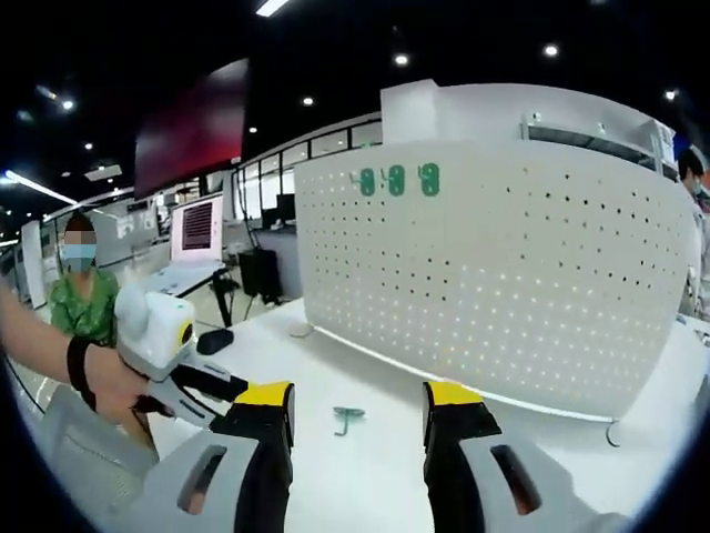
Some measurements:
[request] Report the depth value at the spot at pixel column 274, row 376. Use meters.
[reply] 0.374 meters
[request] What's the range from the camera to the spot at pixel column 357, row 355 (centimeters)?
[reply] 43.9 centimeters
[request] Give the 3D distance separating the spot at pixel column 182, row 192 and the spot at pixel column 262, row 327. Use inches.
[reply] 228.8 inches
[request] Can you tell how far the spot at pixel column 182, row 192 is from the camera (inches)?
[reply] 165.6 inches
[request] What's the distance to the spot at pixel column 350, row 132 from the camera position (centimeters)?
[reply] 352.6 centimeters
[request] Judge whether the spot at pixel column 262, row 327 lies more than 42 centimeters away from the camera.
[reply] yes
